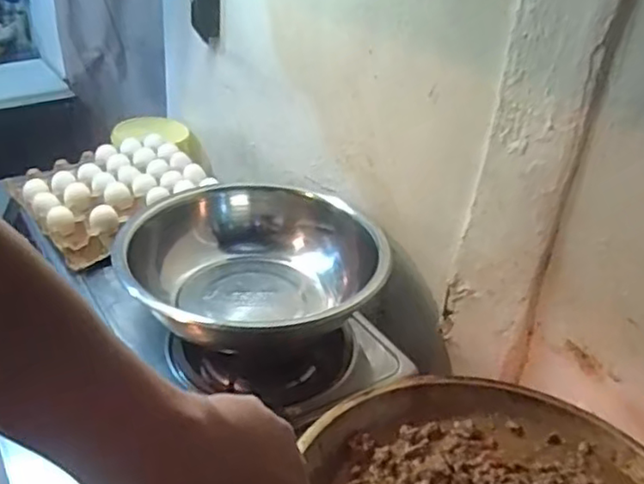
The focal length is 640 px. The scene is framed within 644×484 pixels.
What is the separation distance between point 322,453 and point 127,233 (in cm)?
40.0

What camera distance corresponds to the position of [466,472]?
56.7 cm

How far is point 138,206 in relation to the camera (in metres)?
0.993

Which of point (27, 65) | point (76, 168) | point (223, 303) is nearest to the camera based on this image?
point (223, 303)

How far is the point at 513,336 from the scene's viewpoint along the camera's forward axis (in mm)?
742

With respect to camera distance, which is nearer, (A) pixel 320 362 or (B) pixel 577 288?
(B) pixel 577 288

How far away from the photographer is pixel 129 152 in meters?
1.104

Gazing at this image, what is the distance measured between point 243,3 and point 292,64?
165 millimetres

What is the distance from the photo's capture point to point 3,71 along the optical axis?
6.573ft

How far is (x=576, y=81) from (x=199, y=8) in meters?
0.763

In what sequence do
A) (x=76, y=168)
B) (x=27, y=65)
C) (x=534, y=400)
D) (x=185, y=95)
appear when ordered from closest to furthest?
(x=534, y=400), (x=76, y=168), (x=185, y=95), (x=27, y=65)

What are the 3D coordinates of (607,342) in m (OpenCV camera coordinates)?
(0.289, 0.102, 0.654)

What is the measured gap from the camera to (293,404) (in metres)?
0.729

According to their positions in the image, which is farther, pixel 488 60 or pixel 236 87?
pixel 236 87

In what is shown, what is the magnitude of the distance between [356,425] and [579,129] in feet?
1.142

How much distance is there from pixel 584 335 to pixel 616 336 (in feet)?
0.114

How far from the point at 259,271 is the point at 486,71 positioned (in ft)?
1.317

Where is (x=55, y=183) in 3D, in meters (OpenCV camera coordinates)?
(-0.428, -0.093, 1.011)

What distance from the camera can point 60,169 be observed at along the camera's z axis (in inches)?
41.39

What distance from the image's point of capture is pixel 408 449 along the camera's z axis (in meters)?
0.592

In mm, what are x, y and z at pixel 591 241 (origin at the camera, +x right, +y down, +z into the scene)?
(261, 0, 623)

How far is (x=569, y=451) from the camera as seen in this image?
0.605 metres

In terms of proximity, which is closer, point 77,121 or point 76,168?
point 76,168
